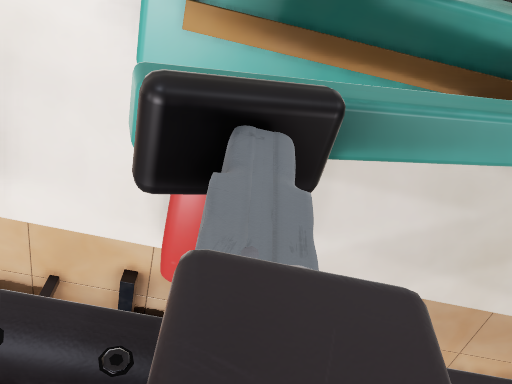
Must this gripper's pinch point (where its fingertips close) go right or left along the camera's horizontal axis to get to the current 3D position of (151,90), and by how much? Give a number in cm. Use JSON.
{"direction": "left", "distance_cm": 3.0}

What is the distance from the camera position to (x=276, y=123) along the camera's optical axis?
0.15m

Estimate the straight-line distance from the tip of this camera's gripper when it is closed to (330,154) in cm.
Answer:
4.4

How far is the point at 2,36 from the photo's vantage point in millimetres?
317

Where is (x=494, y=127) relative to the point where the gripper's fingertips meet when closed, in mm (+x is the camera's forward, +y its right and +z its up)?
(47, 104, 19)

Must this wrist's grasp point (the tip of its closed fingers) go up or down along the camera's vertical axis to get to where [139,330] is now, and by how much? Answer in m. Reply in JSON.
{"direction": "down", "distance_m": 0.030}

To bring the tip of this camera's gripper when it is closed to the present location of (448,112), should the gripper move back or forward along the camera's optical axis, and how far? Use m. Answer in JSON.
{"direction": "forward", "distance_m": 0.036}

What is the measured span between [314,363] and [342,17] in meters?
0.24

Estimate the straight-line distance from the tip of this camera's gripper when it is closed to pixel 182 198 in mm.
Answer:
175

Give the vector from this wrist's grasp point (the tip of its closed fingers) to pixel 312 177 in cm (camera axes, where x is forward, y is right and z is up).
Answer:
(1.5, 2.1, -0.4)

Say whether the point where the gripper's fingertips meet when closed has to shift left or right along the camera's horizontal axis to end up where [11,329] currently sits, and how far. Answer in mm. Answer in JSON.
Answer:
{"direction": "left", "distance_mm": 34}

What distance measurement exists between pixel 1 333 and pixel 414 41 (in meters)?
0.25

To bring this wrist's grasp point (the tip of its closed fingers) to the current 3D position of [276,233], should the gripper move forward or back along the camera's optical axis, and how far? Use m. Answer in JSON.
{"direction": "back", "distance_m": 0.048}

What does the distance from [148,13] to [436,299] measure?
1.202 feet

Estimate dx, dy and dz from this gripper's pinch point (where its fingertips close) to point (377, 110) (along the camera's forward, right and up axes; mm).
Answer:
(24, 47, 22)

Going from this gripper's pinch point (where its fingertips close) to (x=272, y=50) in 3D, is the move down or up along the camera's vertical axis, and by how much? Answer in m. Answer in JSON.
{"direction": "up", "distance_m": 0.070}

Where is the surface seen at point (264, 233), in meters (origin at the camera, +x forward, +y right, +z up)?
(0.110, 0.002, -0.010)

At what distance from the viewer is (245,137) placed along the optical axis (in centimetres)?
14.1

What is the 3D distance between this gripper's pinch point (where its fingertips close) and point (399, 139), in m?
0.07

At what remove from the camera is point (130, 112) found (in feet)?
0.55
